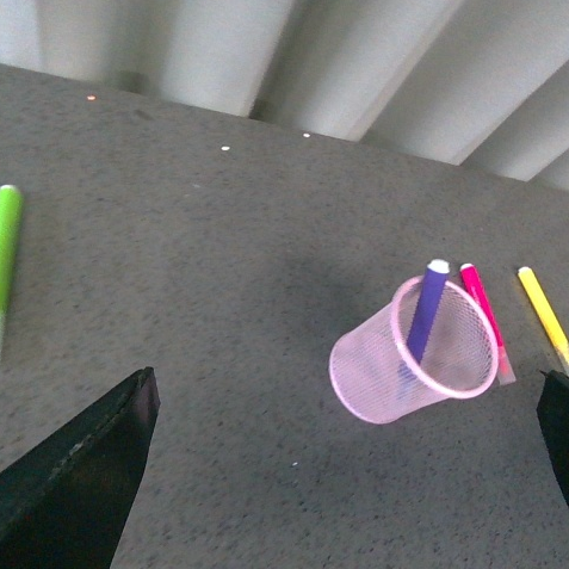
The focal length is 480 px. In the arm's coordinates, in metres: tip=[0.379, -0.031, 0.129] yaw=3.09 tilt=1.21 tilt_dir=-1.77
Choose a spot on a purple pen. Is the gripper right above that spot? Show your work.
Purple pen: pixel (426, 309)
Spot straight below the gripper: (156, 554)
Offset right in the picture ≈ 0.144 m
Offset up in the picture ≈ 0.152 m
Picture right, in the arm's axes = (cos(yaw), sin(yaw)) = (cos(3.09), sin(3.09)) = (-0.999, 0.052)
Picture up, in the arm's axes = (-sin(yaw), cos(yaw)) = (-0.052, -0.999)
Move = offset right × picture right + offset up × picture up = 0.144 × (-0.999, 0.052) + 0.152 × (-0.052, -0.999) = (-0.152, -0.144) m
Goal = tip + move = (0.379, -0.031) + (-0.152, -0.144) = (0.227, -0.175) m
Distance to move = √((-0.152)² + (-0.144)²) = 0.209 m
Lined up (within 0.02 m)? 0.209 ≥ 0.02, so no
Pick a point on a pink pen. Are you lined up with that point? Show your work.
Pink pen: pixel (474, 283)
Spot straight below the gripper: (156, 554)
Offset right in the picture ≈ 0.277 m
Offset up in the picture ≈ 0.272 m
Picture right, in the arm's axes = (cos(yaw), sin(yaw)) = (cos(3.09), sin(3.09)) = (-0.999, 0.052)
Picture up, in the arm's axes = (-sin(yaw), cos(yaw)) = (-0.052, -0.999)
Move = offset right × picture right + offset up × picture up = 0.277 × (-0.999, 0.052) + 0.272 × (-0.052, -0.999) = (-0.291, -0.257) m
Goal = tip + move = (0.379, -0.031) + (-0.291, -0.257) = (0.088, -0.288) m
Distance to move = √((-0.291)² + (-0.257)²) = 0.388 m
Lined up (within 0.02 m)? 0.388 ≥ 0.02, so no
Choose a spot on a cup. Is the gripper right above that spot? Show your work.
Cup: pixel (399, 365)
Spot straight below the gripper: (156, 554)
Offset right in the picture ≈ 0.120 m
Offset up in the picture ≈ 0.105 m
Picture right, in the arm's axes = (cos(yaw), sin(yaw)) = (cos(3.09), sin(3.09)) = (-0.999, 0.052)
Picture up, in the arm's axes = (-sin(yaw), cos(yaw)) = (-0.052, -0.999)
Move = offset right × picture right + offset up × picture up = 0.120 × (-0.999, 0.052) + 0.105 × (-0.052, -0.999) = (-0.125, -0.099) m
Goal = tip + move = (0.379, -0.031) + (-0.125, -0.099) = (0.254, -0.130) m
Distance to move = √((-0.125)² + (-0.099)²) = 0.159 m
Lined up (within 0.02 m)? 0.159 ≥ 0.02, so no
